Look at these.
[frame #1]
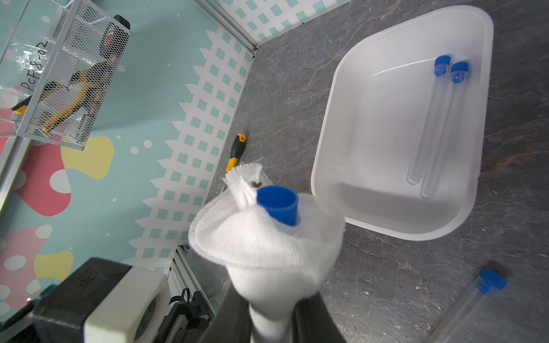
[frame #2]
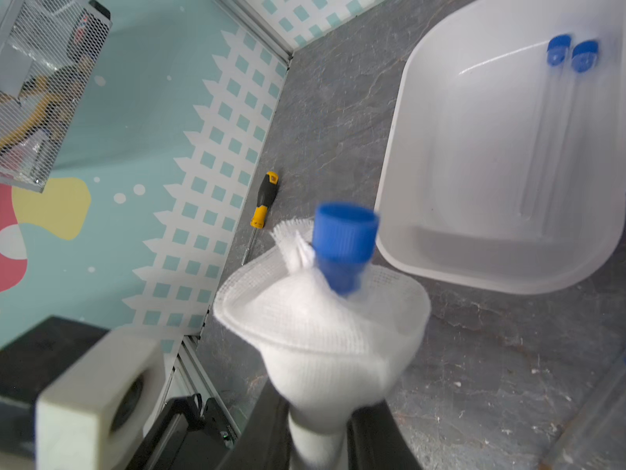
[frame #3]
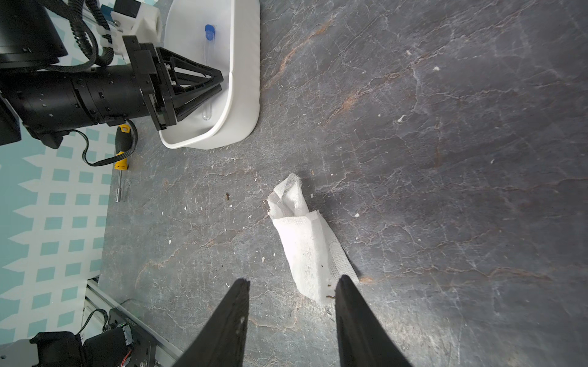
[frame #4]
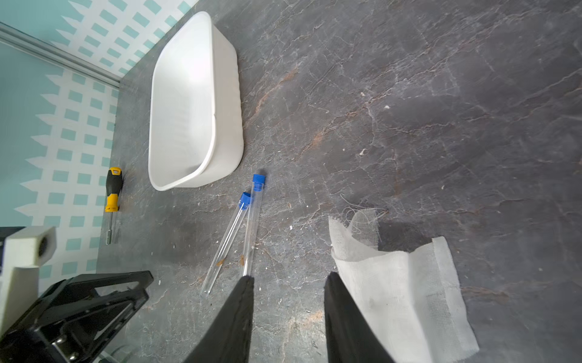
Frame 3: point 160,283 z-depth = 38.6 cm
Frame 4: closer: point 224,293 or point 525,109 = point 525,109
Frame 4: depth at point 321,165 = 23.5 cm
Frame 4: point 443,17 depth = 19.0 cm
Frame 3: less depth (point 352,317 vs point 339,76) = point 352,317
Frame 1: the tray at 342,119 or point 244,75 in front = the tray at 342,119
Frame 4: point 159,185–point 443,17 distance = 38.9 cm
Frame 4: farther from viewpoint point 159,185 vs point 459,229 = point 159,185
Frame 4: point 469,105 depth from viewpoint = 17.0 cm
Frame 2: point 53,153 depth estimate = 36.5 cm
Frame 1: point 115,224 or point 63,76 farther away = point 115,224
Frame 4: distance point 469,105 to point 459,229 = 9.6 cm
